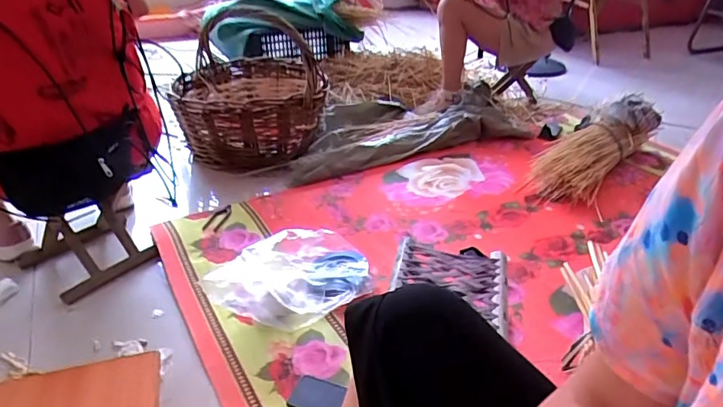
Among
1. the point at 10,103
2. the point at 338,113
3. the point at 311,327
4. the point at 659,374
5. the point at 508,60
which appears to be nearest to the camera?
the point at 659,374

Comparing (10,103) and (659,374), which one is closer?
(659,374)

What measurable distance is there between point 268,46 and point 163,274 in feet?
4.389

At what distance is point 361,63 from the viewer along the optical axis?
2197mm

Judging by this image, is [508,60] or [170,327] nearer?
[170,327]

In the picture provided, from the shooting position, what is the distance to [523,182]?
1618 mm

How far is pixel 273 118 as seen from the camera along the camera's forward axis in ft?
5.048

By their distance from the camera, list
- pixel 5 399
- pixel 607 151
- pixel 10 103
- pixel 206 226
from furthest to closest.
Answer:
pixel 607 151 → pixel 206 226 → pixel 10 103 → pixel 5 399

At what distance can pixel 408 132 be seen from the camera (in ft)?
5.954

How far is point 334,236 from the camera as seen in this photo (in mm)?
1240

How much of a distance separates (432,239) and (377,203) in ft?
0.707

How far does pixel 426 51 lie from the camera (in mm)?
2413

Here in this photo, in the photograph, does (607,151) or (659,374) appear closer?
(659,374)

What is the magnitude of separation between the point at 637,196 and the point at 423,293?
1387 millimetres

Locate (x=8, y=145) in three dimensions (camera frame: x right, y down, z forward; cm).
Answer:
(-64.1, -10.5, 91.4)

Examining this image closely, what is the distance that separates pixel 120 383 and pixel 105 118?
1.760ft

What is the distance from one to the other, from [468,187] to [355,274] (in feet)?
2.070

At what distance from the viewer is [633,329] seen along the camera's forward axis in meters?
0.285

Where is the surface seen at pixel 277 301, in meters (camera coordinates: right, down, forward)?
(-0.171, 0.201, 1.030)

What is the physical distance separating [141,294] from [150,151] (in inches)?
12.57

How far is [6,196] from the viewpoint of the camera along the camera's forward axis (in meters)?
0.975

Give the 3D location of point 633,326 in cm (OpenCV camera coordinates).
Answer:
(15.4, 6.9, 28.5)

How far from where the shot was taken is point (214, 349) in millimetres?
1039
